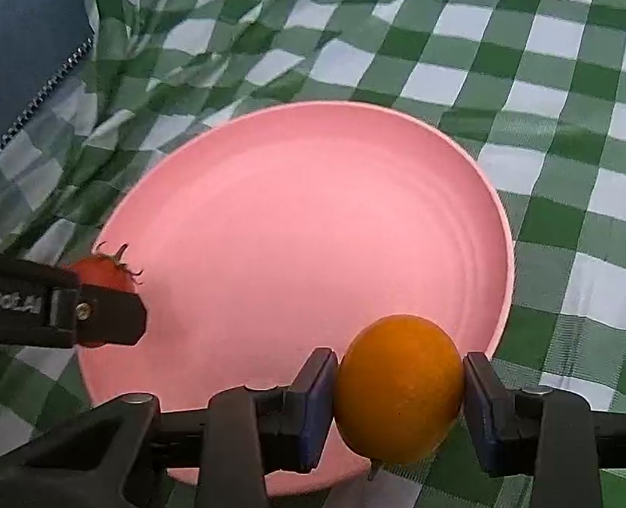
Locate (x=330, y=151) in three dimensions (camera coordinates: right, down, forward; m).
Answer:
(0.008, -0.053, 0.292)

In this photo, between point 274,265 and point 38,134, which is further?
point 38,134

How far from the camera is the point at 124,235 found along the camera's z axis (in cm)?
28.2

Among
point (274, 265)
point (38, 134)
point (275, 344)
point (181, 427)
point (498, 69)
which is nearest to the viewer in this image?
point (181, 427)

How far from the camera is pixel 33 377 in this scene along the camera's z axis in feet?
0.88

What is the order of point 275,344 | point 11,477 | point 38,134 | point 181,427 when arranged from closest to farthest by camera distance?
point 11,477 → point 181,427 → point 275,344 → point 38,134

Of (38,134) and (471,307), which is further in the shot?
(38,134)

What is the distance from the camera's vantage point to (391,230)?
260 millimetres

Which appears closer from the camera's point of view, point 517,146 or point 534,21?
point 517,146

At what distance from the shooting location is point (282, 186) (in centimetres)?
29.1

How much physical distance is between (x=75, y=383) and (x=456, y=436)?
7.19 inches

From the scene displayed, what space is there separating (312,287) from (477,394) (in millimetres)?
149

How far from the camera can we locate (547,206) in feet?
0.83

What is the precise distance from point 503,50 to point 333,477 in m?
0.27

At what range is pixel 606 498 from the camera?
6.80 inches

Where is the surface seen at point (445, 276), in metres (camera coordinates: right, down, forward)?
(0.056, 0.010, 0.237)

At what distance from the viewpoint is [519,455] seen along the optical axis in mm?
92

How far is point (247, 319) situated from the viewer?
257 millimetres

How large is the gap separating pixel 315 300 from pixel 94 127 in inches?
7.96

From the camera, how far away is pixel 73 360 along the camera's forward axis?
0.27 metres

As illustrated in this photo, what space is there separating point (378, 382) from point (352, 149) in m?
0.18

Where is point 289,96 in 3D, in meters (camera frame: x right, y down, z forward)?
(-0.016, -0.096, 0.341)

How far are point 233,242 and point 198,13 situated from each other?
22.7cm
